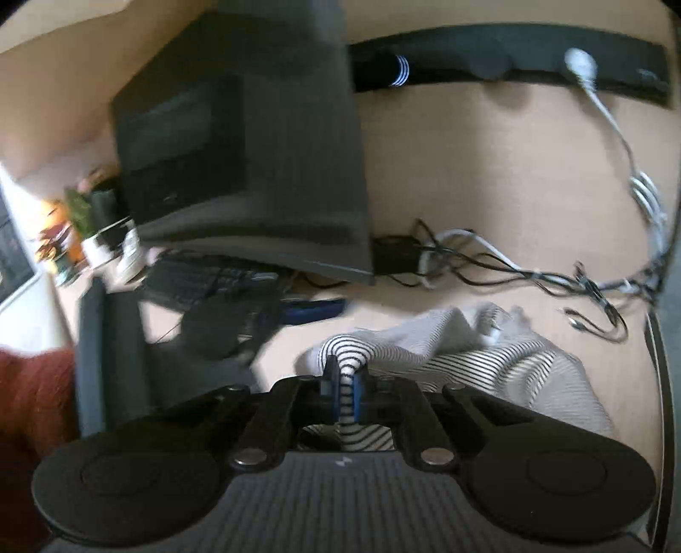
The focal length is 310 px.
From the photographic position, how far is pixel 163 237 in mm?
555

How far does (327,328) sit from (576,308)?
0.322 meters

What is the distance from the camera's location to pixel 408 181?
482 mm

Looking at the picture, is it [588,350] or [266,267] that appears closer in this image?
[588,350]

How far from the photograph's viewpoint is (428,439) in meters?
0.063

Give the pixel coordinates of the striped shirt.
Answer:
[481, 362]

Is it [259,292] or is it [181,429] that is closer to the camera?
[181,429]

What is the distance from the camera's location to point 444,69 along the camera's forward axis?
14.38 inches

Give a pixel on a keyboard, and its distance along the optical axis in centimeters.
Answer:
[200, 281], 49.8 centimeters

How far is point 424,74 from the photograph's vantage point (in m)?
0.382

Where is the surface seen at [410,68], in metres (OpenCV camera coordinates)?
(0.105, -0.320, 0.384)

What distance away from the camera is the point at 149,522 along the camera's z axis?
0.036 m

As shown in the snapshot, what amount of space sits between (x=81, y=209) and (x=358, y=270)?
2.861 ft

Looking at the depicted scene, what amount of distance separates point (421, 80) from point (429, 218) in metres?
0.216

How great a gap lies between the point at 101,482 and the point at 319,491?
0.135 ft

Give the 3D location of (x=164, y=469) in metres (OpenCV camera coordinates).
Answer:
(-0.033, 0.034, 0.049)

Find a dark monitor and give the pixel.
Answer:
(256, 162)

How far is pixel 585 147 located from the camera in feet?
1.100

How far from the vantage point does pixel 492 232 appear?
1.491ft
